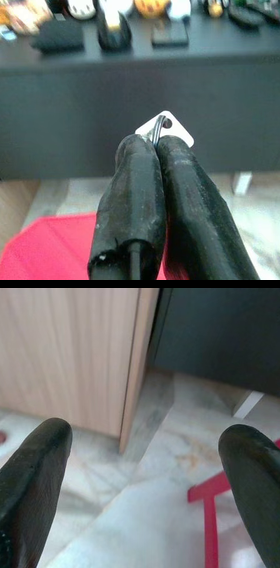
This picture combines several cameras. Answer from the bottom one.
The distance from the camera to the marble floor at pixel column 133, row 521 comes out to 614 mm.
The surface at column 216, row 418 lies at roughly 847 mm from the camera.
A string stretched from the surface at column 176, row 390 to the marble floor at pixel column 133, row 521 would measure 498 mm.
The range from the camera to the surface at column 203, row 424 is 824 mm.
The direct distance between the surface at column 216, row 418 and the surface at column 202, row 429 works out to 79 mm.
The camera is separated from the surface at column 176, row 390 by 889 mm.
